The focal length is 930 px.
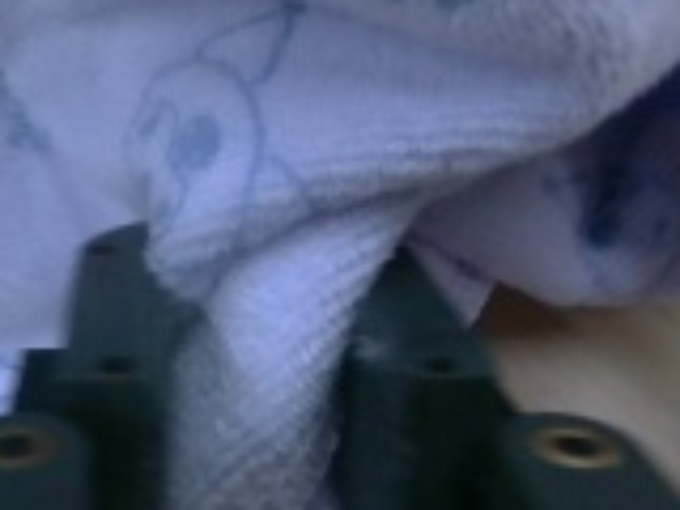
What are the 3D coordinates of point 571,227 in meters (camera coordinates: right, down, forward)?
(0.025, -0.003, 0.111)

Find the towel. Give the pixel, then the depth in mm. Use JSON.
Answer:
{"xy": [193, 36], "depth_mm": 92}

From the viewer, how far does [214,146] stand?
92mm

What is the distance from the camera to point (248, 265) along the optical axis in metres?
0.091

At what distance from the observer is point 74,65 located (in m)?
0.101

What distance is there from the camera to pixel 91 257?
0.093 meters

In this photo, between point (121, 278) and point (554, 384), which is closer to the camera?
point (121, 278)

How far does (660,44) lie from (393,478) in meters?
0.044

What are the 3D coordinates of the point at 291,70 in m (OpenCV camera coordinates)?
(-0.005, -0.018, 0.090)

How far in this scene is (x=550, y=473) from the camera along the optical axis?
7.1 centimetres

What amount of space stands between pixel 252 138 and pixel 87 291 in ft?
0.072

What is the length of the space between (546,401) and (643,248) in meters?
0.037

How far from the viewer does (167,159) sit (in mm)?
94

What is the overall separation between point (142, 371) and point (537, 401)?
0.275ft

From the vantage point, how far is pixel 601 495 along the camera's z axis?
0.069 metres

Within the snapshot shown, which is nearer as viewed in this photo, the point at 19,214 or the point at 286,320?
the point at 286,320

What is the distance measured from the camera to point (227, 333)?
89 mm

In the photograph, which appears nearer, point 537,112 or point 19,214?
point 537,112
